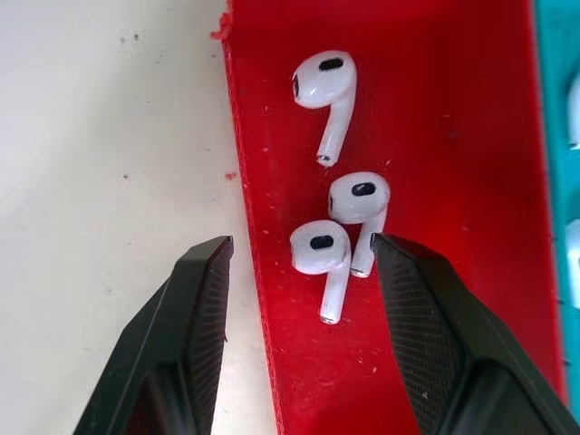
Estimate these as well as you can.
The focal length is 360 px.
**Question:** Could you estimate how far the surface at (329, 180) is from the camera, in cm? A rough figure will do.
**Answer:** 12

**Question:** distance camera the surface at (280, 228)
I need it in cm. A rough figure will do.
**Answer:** 12

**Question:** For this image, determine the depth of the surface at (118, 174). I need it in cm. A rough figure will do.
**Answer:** 12

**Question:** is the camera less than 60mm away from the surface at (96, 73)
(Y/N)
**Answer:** N

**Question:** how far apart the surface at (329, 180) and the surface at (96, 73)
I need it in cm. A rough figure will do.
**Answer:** 9

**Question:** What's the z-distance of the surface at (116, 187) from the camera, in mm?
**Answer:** 125

